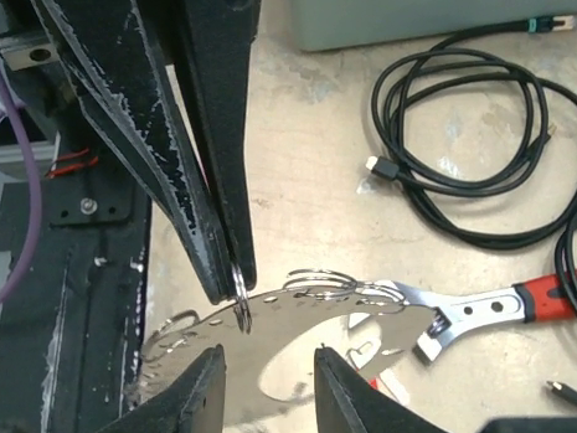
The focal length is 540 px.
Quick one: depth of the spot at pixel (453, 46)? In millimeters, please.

It's 508 millimeters away.

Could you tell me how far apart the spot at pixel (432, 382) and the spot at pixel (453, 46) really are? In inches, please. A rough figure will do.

Looks like 12 inches.

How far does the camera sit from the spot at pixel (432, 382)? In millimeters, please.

Roughly 368 millimeters.

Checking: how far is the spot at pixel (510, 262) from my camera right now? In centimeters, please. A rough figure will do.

Estimated at 41 centimeters.

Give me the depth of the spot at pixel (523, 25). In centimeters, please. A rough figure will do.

About 51 centimeters.

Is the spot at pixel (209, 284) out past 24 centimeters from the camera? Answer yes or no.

No

